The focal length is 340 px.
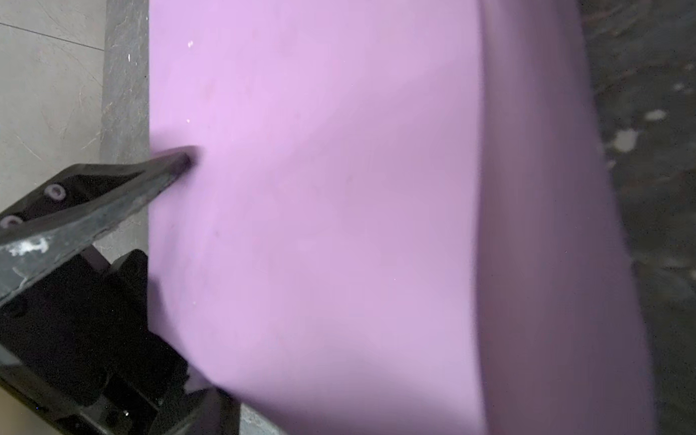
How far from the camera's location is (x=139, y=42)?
34.4 cm

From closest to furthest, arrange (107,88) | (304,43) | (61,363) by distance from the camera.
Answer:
(304,43), (61,363), (107,88)

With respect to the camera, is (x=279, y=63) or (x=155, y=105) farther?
(x=155, y=105)

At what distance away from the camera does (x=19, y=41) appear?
426mm

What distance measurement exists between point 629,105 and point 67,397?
0.19m

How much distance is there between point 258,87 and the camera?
0.07 meters

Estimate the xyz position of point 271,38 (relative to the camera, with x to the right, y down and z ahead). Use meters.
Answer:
(-0.017, -0.036, 0.068)

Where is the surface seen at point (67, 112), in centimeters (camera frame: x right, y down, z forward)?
(-48.9, -17.1, 49.3)

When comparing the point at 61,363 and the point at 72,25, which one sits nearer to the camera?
the point at 61,363

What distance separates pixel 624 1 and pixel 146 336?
0.20 meters

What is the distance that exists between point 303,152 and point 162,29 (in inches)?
3.81

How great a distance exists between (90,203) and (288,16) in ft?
0.26

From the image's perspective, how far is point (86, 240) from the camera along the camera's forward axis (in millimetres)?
90

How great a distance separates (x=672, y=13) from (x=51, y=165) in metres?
0.71

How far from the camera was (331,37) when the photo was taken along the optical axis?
0.180 feet

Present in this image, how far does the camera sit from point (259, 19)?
0.07 m

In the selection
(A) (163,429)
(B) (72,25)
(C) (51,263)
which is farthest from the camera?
(B) (72,25)

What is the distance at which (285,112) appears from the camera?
0.07 m

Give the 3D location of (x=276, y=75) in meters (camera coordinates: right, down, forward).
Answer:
(-0.015, -0.028, 0.067)

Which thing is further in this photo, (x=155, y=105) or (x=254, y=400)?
(x=155, y=105)

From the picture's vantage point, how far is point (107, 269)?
0.474 feet

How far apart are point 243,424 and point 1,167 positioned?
1.858 feet

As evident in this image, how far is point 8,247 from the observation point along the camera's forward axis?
8.3 centimetres
